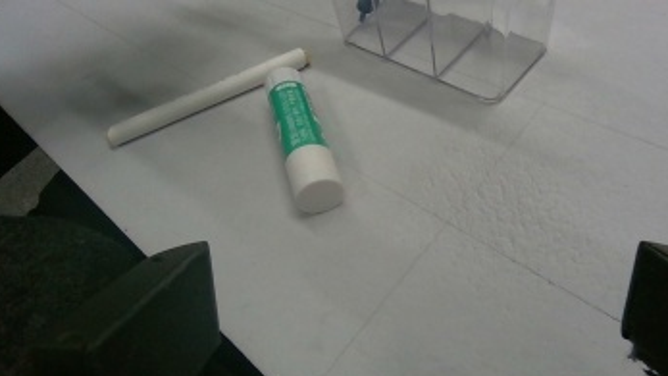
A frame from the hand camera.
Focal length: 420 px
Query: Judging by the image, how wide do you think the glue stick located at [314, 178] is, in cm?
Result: 2.1 centimetres
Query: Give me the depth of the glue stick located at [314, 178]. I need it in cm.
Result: 20.5 centimetres
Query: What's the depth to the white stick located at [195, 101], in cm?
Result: 27.9 centimetres
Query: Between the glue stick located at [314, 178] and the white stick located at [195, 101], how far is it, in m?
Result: 0.133 metres
